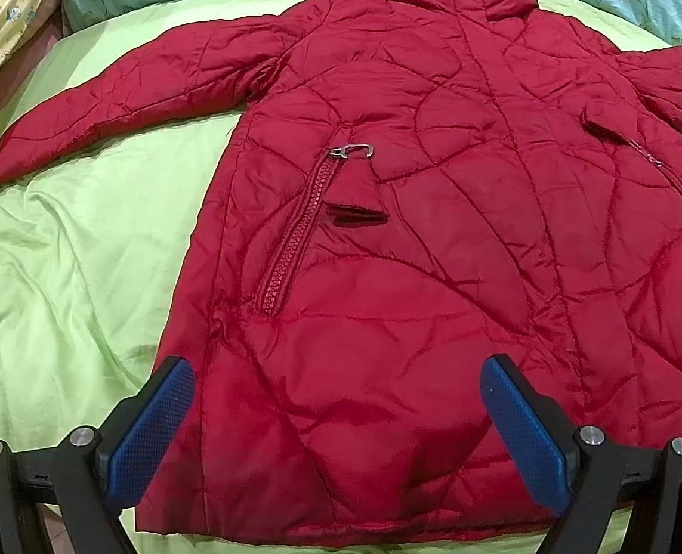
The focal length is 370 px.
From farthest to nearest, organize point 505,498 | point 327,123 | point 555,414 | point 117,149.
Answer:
point 117,149
point 327,123
point 505,498
point 555,414

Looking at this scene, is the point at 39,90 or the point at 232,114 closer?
the point at 232,114

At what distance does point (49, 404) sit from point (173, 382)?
176mm

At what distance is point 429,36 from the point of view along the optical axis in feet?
1.118

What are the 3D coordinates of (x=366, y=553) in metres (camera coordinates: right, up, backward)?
(0.016, -0.168, -0.176)

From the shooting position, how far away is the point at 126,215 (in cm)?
27.2

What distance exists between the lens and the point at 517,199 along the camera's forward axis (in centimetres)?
23.6

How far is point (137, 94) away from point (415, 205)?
1.020 feet

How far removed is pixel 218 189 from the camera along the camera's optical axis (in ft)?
0.760

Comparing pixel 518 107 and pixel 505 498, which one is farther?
pixel 518 107

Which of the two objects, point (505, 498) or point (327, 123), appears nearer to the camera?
point (505, 498)

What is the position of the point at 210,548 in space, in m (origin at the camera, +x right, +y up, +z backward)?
(-0.068, -0.146, -0.148)

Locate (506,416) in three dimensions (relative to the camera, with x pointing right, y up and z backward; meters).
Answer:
(0.046, -0.040, -0.091)

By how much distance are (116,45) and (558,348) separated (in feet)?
2.220

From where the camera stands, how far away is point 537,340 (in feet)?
0.637

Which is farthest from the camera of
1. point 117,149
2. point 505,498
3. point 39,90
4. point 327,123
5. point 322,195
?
point 39,90

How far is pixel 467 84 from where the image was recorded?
0.302 meters

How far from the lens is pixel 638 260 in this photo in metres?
0.200

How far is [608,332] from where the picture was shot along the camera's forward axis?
18.3cm

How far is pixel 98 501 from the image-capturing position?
0.159ft

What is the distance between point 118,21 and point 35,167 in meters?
0.364

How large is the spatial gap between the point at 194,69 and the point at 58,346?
0.944 feet

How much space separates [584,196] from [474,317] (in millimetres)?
141
